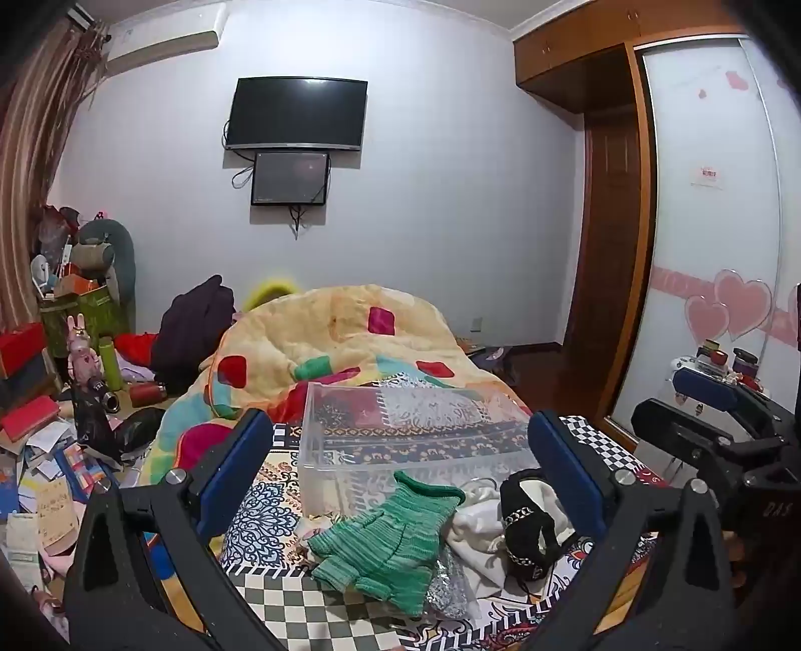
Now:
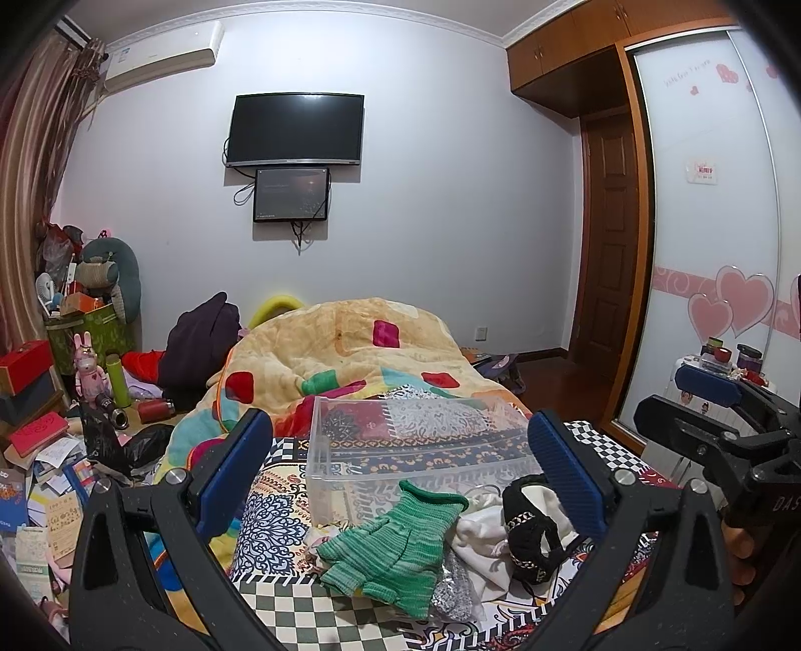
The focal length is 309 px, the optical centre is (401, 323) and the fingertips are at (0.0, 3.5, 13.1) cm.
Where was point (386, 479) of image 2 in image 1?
[380, 470]
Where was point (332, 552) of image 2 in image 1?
[324, 545]
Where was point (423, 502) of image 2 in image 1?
[419, 494]
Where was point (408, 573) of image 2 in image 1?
[403, 568]
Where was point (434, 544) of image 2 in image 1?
[430, 539]
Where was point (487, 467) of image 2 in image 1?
[482, 460]
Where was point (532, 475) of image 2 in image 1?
[529, 470]
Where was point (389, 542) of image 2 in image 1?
[384, 536]
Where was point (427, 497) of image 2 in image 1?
[423, 489]
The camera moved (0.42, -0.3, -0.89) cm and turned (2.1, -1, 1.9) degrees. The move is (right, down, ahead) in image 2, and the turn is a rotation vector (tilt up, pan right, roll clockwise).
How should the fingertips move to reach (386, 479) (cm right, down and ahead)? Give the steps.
Same point in image 1: (380, 470)
Lens distortion: small
Corrected for the turn = (380, 470) rotated by (-2.1, 1, -1.9) degrees = (390, 485)
Parallax in y = 485 − 479 = 6 px, too small to triangulate
Depth ≈ 23.3 cm
Right of the camera ≈ -1.2 cm
Down from the camera ≈ 13.0 cm
Offset = (right, down, depth) − fingertips = (-1.2, 13.0, 23.3) − (0.0, 3.5, 13.1) = (-1.2, 9.5, 10.2) cm
Would the fingertips close on that exact spot? no
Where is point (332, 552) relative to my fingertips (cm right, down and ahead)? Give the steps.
Same point in image 1: (324, 545)
Lens distortion: too large to triangulate
Depth ≈ 15.7 cm
Right of the camera ≈ -4.5 cm
Down from the camera ≈ 14.9 cm
Offset = (right, down, depth) − fingertips = (-4.5, 14.9, 15.7) − (0.0, 3.5, 13.1) = (-4.5, 11.4, 2.6) cm
Would the fingertips close on that exact spot? no
